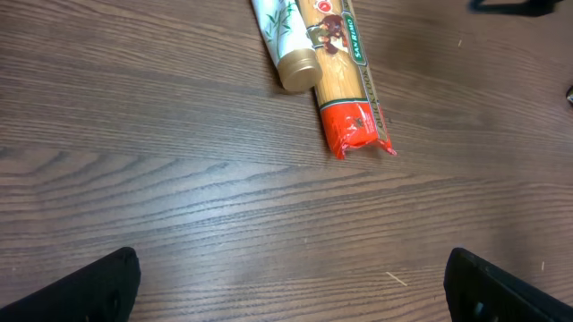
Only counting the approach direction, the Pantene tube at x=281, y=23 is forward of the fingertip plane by 29.8 centimetres.
